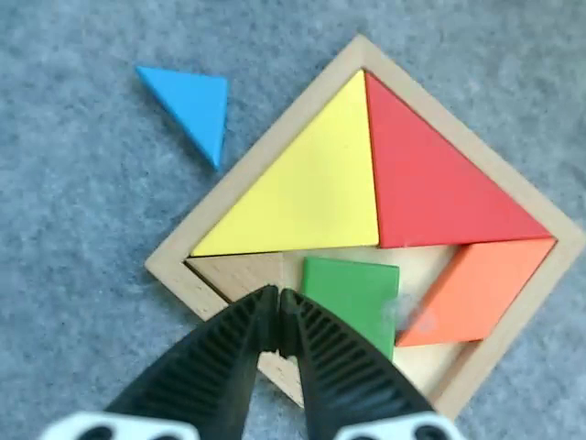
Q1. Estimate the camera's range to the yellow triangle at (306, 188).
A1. About 6.0 inches from the camera.

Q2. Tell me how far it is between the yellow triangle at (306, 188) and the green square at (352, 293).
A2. The distance is about 1.6 inches.

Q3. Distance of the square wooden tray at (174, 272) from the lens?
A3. 5.7 inches or so.

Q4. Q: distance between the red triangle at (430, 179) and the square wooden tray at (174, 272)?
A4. Looks like 4.0 inches.

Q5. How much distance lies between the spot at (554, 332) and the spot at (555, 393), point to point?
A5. Looks like 0.9 inches.

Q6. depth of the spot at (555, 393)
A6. That's 6.4 inches.

